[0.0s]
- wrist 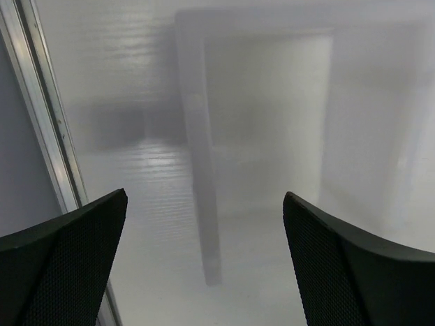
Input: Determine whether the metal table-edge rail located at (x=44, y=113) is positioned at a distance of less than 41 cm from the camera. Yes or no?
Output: Yes
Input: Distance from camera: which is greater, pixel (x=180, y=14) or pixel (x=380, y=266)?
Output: Pixel (x=180, y=14)
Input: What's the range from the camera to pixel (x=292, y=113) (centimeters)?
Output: 20.8 cm
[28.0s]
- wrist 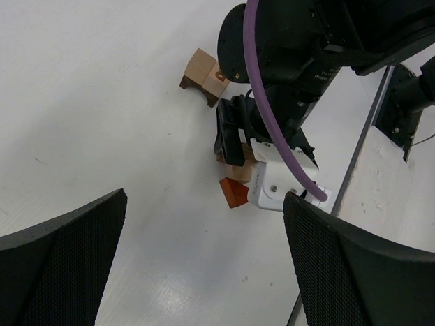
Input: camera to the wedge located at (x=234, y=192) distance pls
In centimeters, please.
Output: 36.2 cm
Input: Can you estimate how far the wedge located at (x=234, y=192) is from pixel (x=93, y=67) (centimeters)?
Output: 25.7 cm
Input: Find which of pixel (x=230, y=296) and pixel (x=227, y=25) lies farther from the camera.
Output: Pixel (x=230, y=296)
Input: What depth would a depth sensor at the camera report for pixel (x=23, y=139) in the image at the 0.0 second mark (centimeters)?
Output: 18.6 cm
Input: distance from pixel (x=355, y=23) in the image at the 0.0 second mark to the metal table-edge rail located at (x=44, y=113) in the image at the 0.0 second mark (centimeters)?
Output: 22.5 cm
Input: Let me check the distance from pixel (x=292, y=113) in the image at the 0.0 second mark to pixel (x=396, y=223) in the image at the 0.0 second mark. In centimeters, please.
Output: 16.5 cm
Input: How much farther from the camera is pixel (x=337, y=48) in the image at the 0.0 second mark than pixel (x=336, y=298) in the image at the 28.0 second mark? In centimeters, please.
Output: 11.1 cm
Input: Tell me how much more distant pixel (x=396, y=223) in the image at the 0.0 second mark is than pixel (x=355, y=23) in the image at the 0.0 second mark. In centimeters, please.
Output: 7.7 cm
